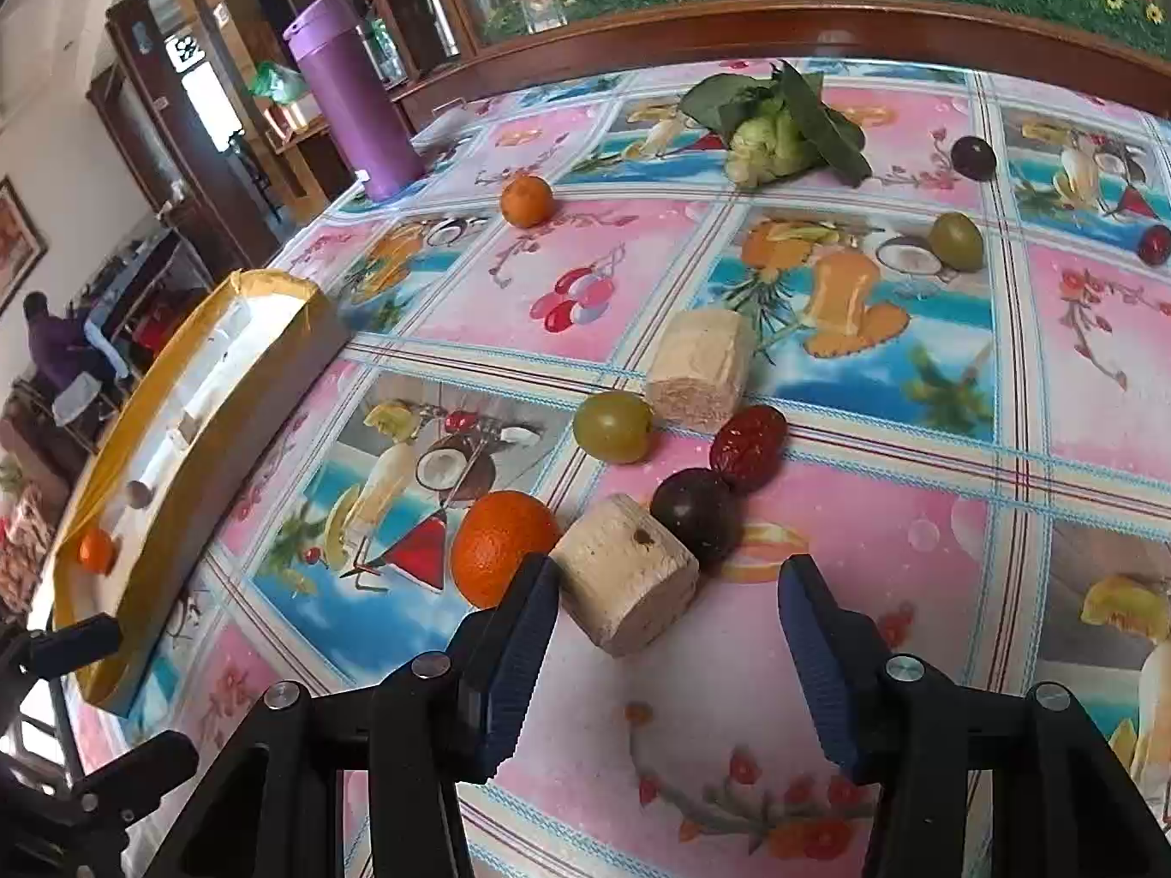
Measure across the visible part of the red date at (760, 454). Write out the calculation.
Real size ≈ 2.2 cm
Endpoints: (725, 424), (780, 471)
Size in the image = √((780 - 725)² + (471 - 424)²) = 72 px
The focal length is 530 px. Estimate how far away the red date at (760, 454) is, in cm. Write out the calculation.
Distance = focal length × real size / size in the image = 530 × 2.2 / 72 = 16.2 cm
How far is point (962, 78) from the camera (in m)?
0.270
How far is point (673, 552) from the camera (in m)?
0.120
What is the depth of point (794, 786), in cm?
10.4
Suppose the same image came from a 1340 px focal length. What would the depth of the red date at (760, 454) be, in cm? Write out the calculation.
Distance = focal length × real size / size in the image = 1340 × 2.2 / 72 = 40.9 cm
